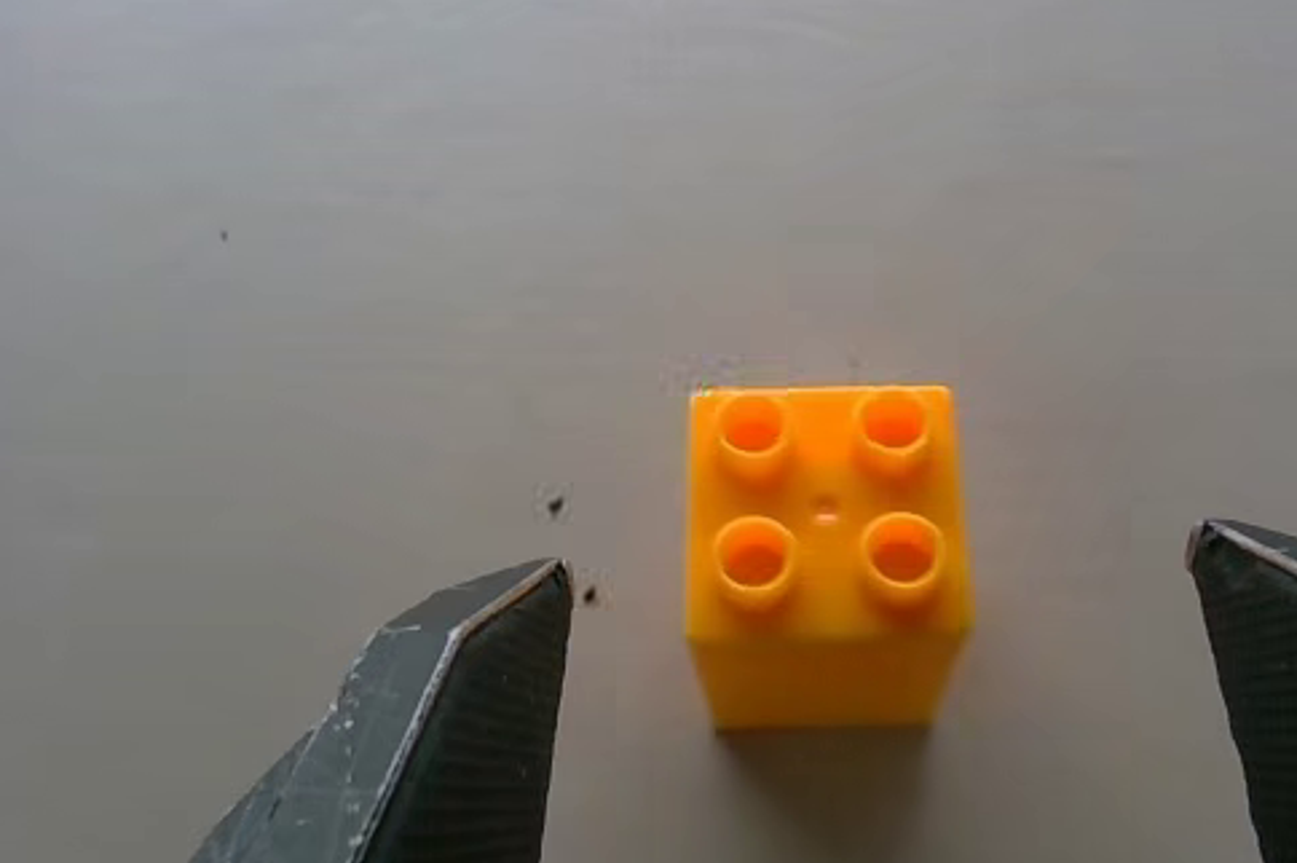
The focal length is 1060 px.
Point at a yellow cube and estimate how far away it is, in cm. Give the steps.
Location: (826, 532)
Edges: (688, 559), (967, 554)
Apparent size = sqrt((967 - 688)^2 + (559 - 554)^2) = 279 px
True size ≈ 2.9 cm
Depth = focal length * true size / apparent size = 1060 * 2.9 / 279 = 11.0 cm
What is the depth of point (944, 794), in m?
0.134
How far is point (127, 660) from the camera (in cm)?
14.2
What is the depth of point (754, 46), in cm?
19.3
